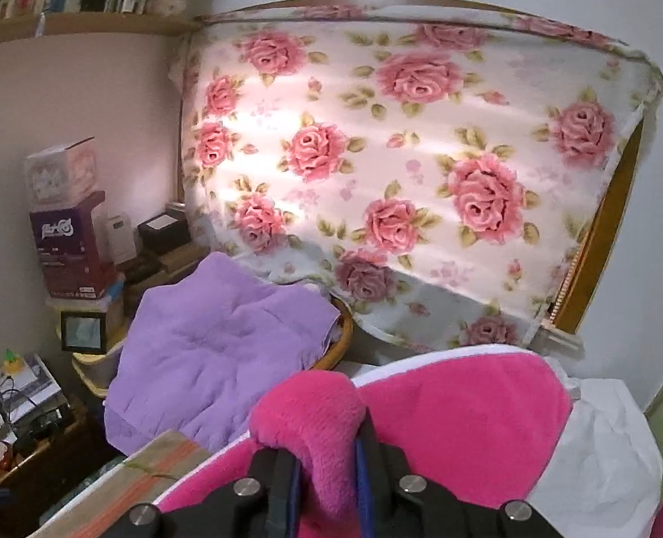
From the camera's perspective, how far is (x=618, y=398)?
61.7cm

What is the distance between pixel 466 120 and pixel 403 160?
20.0 cm

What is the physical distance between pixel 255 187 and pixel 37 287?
85.5cm

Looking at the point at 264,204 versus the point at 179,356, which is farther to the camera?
the point at 264,204

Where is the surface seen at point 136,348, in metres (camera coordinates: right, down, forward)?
(-0.593, 0.221, 0.912)

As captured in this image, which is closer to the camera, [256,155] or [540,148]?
[540,148]

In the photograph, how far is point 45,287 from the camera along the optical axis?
92.0cm

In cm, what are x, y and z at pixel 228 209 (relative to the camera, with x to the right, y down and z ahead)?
(-36.2, -21.9, 118.6)

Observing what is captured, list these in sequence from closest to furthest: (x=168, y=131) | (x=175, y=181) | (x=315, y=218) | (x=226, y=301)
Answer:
(x=226, y=301)
(x=315, y=218)
(x=168, y=131)
(x=175, y=181)

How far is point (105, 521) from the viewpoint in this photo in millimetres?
373

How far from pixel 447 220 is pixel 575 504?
2.431 feet

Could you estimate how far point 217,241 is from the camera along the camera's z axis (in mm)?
1230

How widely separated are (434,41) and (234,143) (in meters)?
0.714

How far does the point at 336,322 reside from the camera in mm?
936

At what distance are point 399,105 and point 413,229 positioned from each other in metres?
0.337

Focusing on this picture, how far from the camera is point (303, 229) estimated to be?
1.075 m

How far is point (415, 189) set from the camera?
2.882 ft

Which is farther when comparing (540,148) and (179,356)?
(179,356)

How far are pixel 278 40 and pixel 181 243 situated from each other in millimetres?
856

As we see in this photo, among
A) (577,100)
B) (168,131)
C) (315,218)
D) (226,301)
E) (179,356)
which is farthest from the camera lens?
(168,131)

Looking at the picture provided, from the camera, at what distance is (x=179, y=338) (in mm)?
895

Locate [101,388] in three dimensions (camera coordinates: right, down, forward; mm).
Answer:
(-776, 367, 929)

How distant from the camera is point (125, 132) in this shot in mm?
1076
